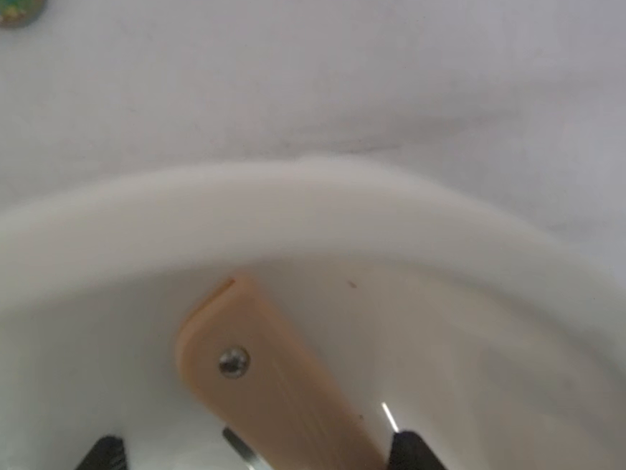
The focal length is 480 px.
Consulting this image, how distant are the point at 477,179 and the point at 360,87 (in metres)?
0.032

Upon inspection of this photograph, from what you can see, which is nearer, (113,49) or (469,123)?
(113,49)

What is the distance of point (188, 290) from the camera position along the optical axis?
9.3cm

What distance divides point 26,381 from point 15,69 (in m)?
0.054

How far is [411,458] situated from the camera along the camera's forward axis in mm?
93

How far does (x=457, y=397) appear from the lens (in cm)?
12.0

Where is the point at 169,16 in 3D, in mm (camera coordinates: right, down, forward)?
(-26, -37, 82)

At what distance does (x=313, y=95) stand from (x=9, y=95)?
0.183 ft

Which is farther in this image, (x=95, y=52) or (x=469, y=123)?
(x=469, y=123)

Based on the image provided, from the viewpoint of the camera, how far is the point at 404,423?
0.384 ft

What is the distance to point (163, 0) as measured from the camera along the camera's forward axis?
0.265ft

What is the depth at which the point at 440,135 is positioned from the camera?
0.104 m

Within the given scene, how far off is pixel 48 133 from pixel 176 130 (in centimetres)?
2.3

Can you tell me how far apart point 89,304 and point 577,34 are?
0.370 ft

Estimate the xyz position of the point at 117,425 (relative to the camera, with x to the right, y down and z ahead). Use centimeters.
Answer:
(-3.9, 3.5, 9.4)

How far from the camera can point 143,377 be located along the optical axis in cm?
9.4

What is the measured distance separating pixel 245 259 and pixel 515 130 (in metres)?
0.063

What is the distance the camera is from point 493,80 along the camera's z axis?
10.5cm

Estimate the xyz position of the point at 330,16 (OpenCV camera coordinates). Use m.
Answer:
(0.003, -0.040, 0.091)

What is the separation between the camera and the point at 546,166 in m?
0.114
